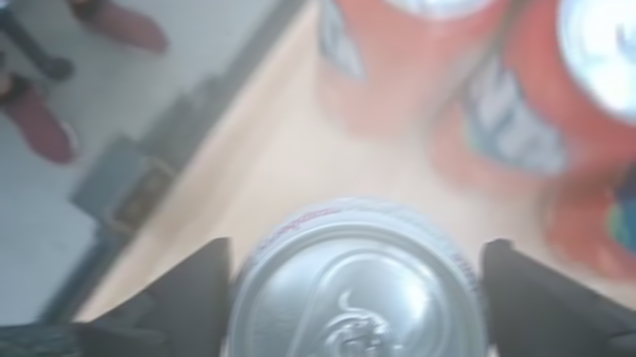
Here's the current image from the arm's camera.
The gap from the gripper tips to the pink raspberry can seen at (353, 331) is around 2 cm.
